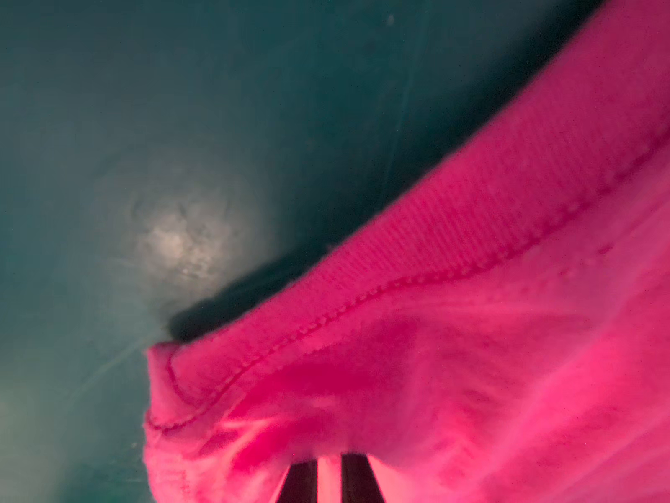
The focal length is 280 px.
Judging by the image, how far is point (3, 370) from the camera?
73 mm

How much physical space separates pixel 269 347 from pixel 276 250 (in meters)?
0.020

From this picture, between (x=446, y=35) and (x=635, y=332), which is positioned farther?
(x=635, y=332)

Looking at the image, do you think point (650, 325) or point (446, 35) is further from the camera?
point (650, 325)

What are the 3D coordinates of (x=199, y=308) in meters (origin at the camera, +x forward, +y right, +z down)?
(0.067, -0.033, 0.013)

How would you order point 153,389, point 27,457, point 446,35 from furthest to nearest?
point 27,457 → point 153,389 → point 446,35

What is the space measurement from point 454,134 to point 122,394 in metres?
0.106

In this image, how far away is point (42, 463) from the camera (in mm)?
93

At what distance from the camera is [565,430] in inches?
3.45

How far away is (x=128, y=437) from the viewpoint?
0.088 metres

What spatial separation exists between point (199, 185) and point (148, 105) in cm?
1.4

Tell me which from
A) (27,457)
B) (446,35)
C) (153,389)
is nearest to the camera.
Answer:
(446,35)

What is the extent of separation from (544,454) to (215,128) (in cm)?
13.3

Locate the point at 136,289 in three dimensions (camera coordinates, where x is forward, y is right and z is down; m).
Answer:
(0.064, -0.046, 0.008)

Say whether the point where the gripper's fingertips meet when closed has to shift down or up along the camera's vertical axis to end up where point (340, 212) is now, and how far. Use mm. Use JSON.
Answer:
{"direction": "up", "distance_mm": 65}

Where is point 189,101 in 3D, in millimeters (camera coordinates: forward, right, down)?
(48, -24, -23)

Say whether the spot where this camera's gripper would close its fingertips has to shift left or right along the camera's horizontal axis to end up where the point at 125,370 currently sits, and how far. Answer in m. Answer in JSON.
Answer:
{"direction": "left", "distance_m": 0.055}

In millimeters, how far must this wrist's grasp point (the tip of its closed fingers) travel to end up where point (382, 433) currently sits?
23

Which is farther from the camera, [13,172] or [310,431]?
[310,431]

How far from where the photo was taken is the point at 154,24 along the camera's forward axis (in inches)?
1.72

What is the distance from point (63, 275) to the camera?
61 millimetres

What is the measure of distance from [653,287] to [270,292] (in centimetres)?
8.8

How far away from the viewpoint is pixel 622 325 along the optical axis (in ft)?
0.229

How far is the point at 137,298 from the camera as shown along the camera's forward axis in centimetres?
6.5

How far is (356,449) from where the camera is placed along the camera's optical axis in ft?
0.247

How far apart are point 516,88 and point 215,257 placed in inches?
2.48

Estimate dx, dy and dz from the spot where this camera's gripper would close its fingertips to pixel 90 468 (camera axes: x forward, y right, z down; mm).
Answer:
(6, -87, 16)
